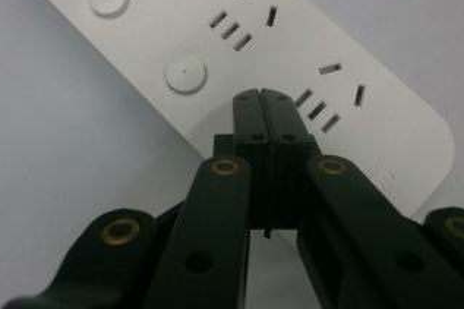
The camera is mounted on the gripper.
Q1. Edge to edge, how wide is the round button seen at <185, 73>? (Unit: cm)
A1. 1.4 cm

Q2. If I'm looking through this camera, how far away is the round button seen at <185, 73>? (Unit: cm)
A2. 11.2 cm

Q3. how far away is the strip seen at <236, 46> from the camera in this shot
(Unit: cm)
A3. 11.6 cm

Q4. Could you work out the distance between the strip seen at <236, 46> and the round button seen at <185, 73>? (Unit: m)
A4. 0.021 m

